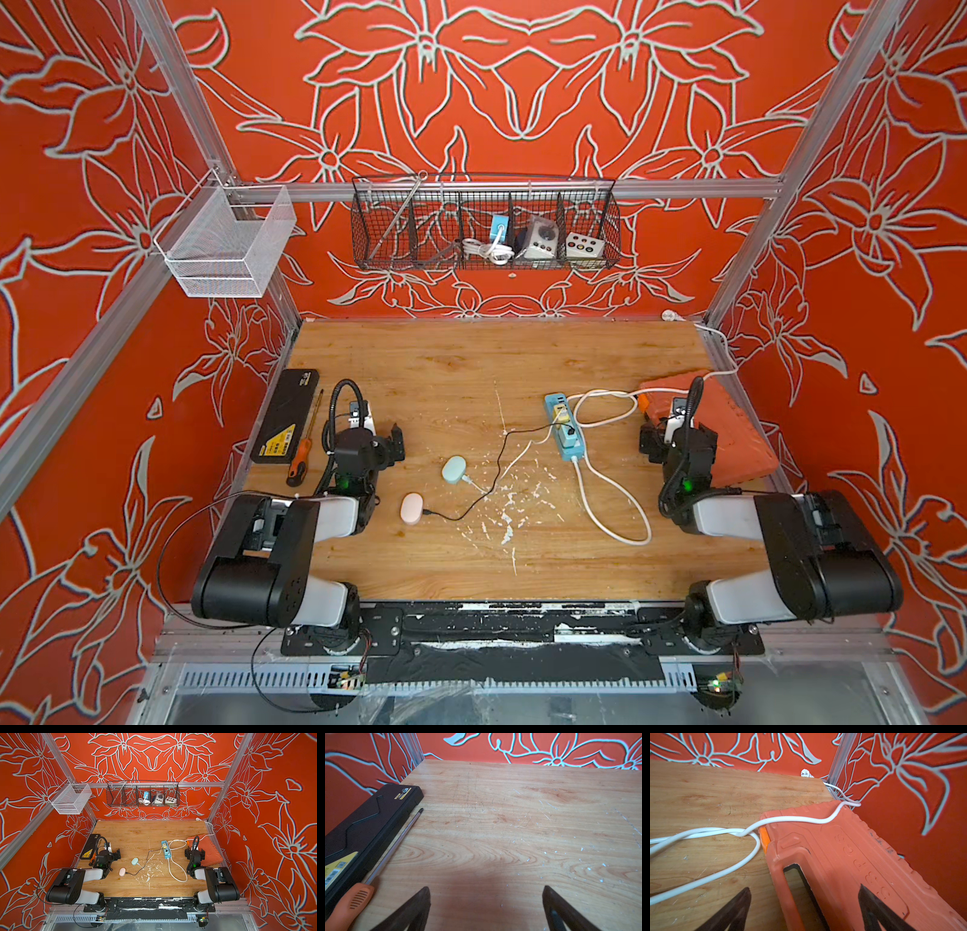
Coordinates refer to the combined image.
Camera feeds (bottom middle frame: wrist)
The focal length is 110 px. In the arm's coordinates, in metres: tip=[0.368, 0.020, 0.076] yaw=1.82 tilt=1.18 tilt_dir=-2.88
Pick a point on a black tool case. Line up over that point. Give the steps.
Black tool case: at (367, 822)
Where the gripper would land: (486, 904)
Error right in the image ≈ -0.212 m
Error up in the image ≈ 0.114 m
Image right, in the arm's axes = (cos(yaw), sin(yaw)) = (cos(1.82), sin(1.82)) = (-0.247, 0.969)
Image up, in the arm's axes = (-sin(yaw), cos(yaw)) = (-0.969, -0.247)
Move = error right × image right + error up × image up = -0.212 × (-0.247, 0.969) + 0.114 × (-0.969, -0.247) = (-0.058, -0.234) m
Goal = tip + move = (0.368, 0.020) + (-0.058, -0.234) = (0.310, -0.214) m
Length of the move = √((-0.058)² + (-0.234)²) = 0.241 m
Lined up before the move (within 0.02 m)? 0.241 ≥ 0.02, so no
